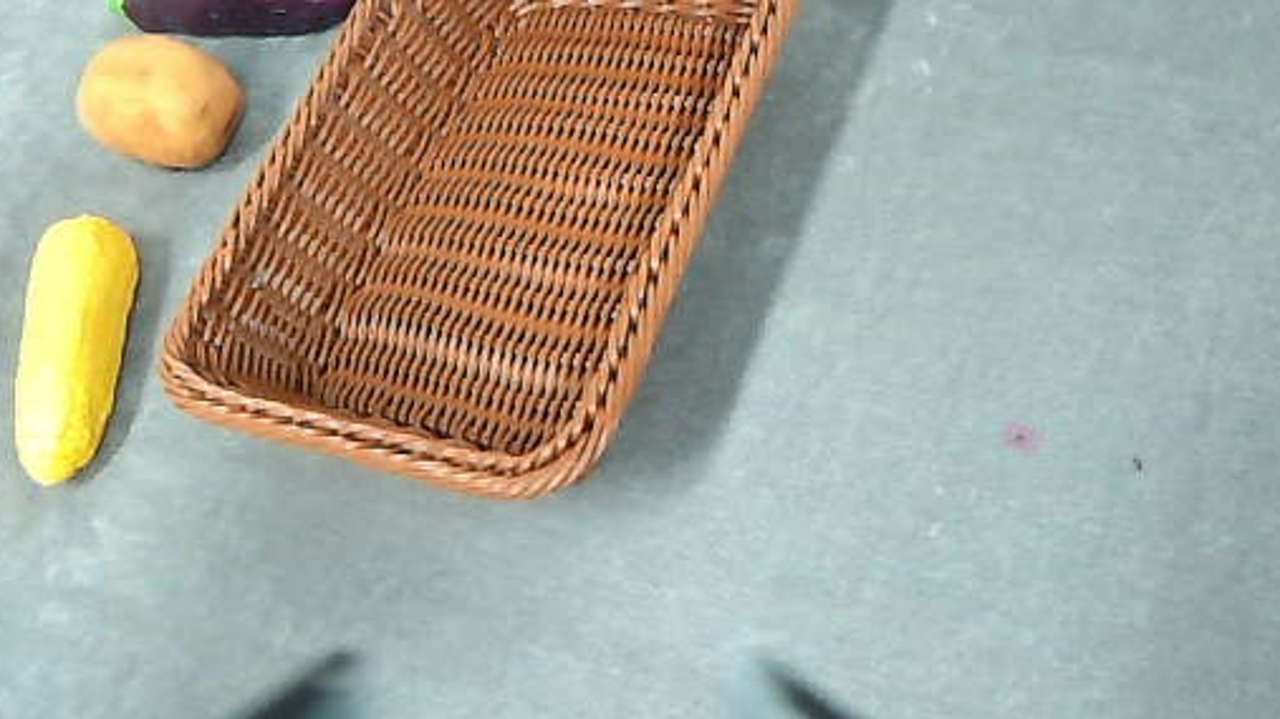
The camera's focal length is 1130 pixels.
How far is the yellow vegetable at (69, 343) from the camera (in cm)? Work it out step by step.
Physical span ≈ 12.4 cm
Edges: (42, 483), (95, 218)
Span in the image = sqrt((95 - 42)^2 + (483 - 218)^2) = 270 px
Depth = focal length * physical span / span in the image = 1130 * 12.4 / 270 = 51.9 cm
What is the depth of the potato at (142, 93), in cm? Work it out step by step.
Physical span ≈ 7.5 cm
Edges: (85, 74), (236, 124)
Span in the image = sqrt((236 - 85)^2 + (124 - 74)^2) = 159 px
Depth = focal length * physical span / span in the image = 1130 * 7.5 / 159 = 53.3 cm
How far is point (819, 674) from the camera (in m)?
0.374
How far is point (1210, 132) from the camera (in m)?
0.419
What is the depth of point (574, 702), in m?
0.394
